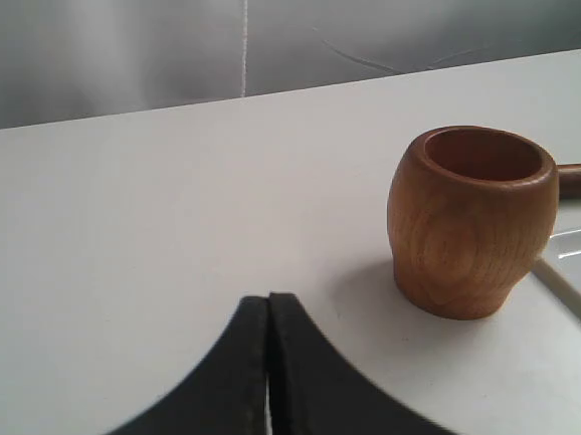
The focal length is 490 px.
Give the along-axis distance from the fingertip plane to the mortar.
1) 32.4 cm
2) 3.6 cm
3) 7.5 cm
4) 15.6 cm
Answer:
4
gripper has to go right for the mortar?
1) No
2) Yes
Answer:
2
